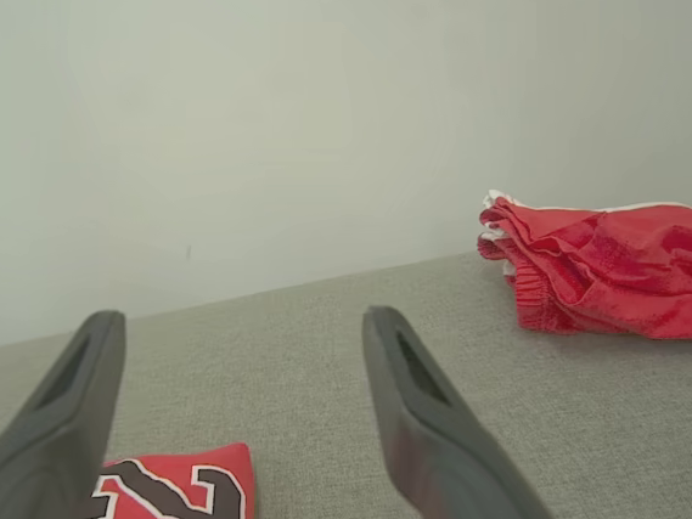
- Distance of the point at column 234, row 462 relative to the point at column 356, row 122?
a: 36.0in b: 17.1in c: 52.2in d: 24.8in
- b
- Camera distance of the point at column 57, row 470?
a: 2.9in b: 4.9in
- a
- Which one is closer to the lens, the point at column 358, row 495 or the point at column 356, row 122, in this image?
a: the point at column 358, row 495 b: the point at column 356, row 122
- a
- How far off is the point at column 508, row 79 from whoever took this picture?
a: 24.6in b: 14.0in
- a
- If I'm looking through this camera, how far away is the point at column 72, row 229?
a: 5.1in b: 24.6in c: 11.2in
- b
- Estimate, in the real 3D scene, the distance from the point at column 72, row 229 to the point at column 358, row 495.
a: 19.6in b: 2.3in c: 9.6in d: 4.7in
- a
- Given 50in, is the point at column 313, row 71 nearer the camera than that?
a: No b: Yes
- b
